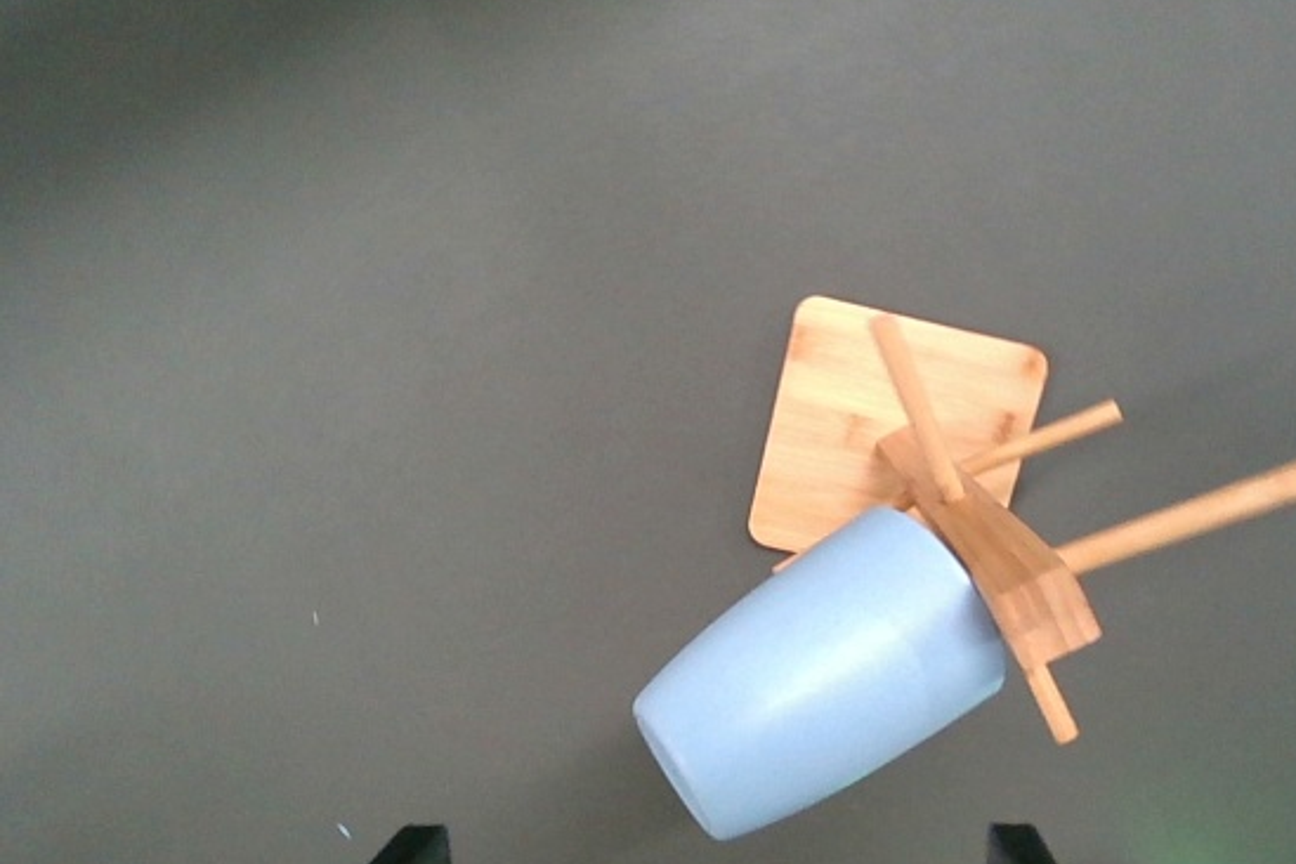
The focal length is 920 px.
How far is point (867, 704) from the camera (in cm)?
27.8
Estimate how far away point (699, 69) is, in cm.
54.2
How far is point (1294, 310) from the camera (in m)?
0.57
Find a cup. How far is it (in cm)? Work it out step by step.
Pixel: (862, 648)
Endpoints: (669, 775), (968, 576)
Span in pixels = √((968 - 669)² + (775 - 576)²) = 359 px
True span ≈ 10.9 cm
Depth = focal length × true span / span in pixels = 920 × 10.9 / 359 = 27.9 cm
